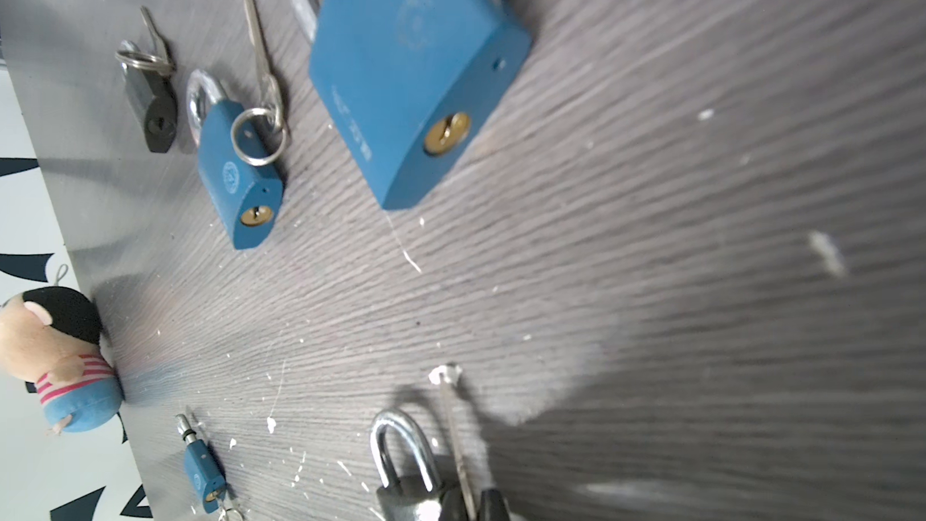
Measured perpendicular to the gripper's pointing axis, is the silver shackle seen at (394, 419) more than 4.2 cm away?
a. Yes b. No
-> b.
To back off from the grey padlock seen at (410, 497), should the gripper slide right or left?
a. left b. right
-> b.
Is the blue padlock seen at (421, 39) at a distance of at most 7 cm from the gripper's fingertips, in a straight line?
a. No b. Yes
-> a.
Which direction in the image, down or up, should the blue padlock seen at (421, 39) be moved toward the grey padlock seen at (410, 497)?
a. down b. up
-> a.
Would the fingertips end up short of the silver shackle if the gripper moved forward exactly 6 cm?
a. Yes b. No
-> b.
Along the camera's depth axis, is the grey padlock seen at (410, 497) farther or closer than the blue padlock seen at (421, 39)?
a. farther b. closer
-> a.
